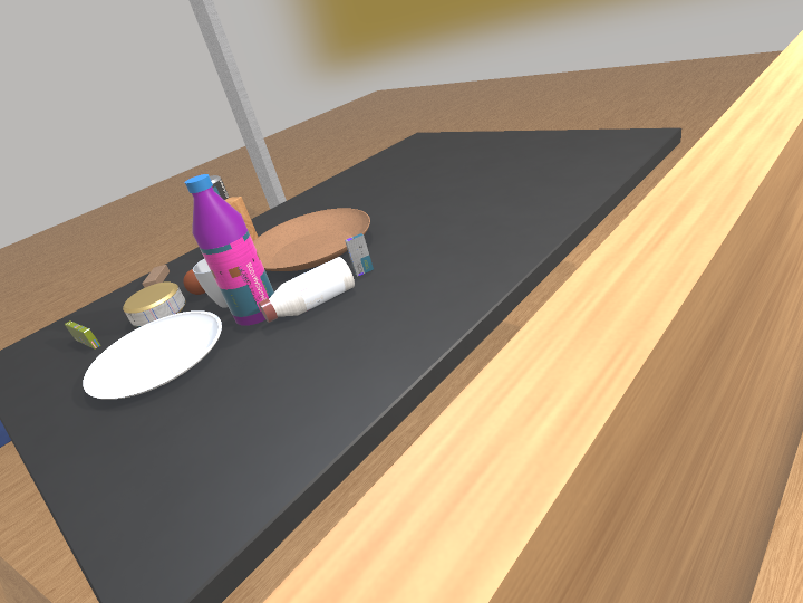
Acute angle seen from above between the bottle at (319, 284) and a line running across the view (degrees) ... 33
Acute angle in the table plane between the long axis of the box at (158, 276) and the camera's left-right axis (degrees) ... 85
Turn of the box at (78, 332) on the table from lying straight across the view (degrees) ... 35
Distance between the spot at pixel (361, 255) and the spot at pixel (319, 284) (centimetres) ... 9.2
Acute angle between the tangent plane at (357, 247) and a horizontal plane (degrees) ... 90
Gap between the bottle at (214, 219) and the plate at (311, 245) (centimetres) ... 4.3
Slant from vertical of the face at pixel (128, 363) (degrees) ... 90
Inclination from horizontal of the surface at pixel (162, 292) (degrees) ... 1
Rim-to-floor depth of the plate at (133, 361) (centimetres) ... 1.1
